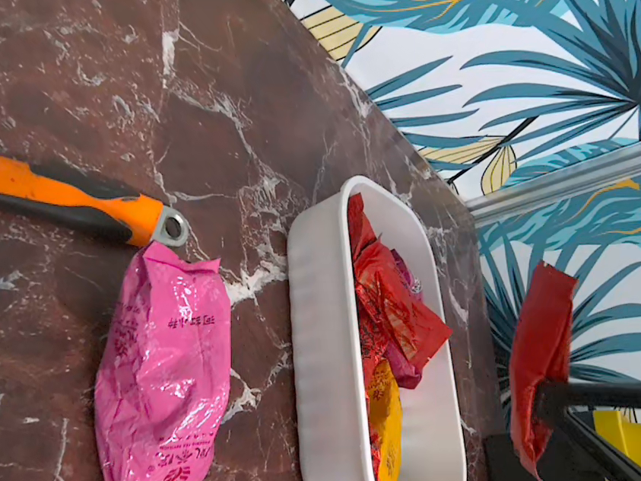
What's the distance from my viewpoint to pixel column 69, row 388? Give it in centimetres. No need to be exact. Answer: ~23 centimetres
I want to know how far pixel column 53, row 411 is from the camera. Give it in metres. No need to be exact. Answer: ~0.23 metres
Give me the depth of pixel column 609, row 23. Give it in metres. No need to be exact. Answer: ~0.63 metres
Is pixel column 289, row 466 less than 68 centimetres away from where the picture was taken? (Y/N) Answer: Y
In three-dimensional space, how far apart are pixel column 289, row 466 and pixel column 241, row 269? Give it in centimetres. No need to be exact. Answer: ~13 centimetres
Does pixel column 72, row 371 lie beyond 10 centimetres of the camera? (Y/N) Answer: Y
